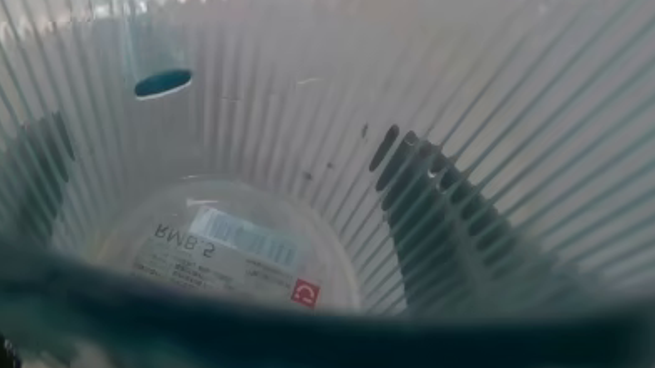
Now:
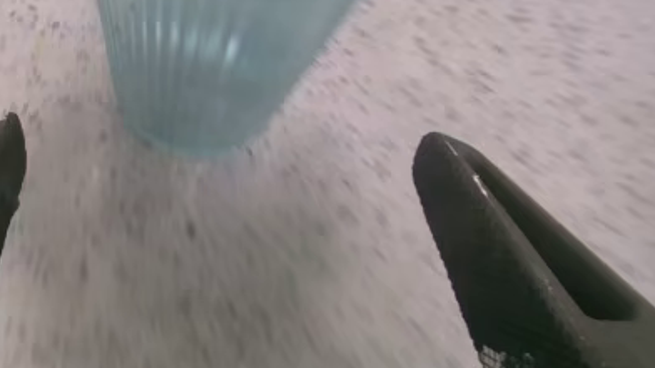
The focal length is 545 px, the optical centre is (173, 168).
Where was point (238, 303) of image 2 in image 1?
out of view
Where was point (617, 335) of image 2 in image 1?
on the gripper
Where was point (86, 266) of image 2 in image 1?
out of view
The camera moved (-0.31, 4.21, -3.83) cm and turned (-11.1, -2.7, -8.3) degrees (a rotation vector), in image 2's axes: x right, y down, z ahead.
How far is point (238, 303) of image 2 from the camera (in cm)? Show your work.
Same point in image 1: out of view, so can't triangulate
Estimated depth ≈ 19.6 cm
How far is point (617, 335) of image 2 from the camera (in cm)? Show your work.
Same point in image 1: it moves with the camera, so can't triangulate
Estimated depth ≈ 7.3 cm
